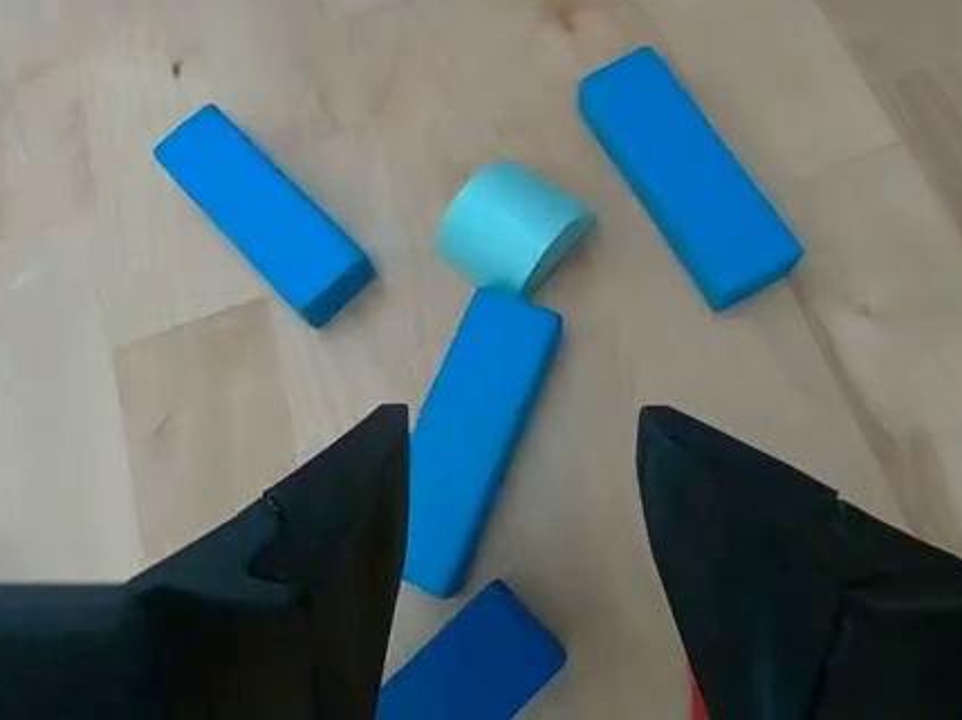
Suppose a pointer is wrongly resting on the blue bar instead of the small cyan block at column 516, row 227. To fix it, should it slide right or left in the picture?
Right
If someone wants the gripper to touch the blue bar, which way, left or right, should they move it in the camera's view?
Left
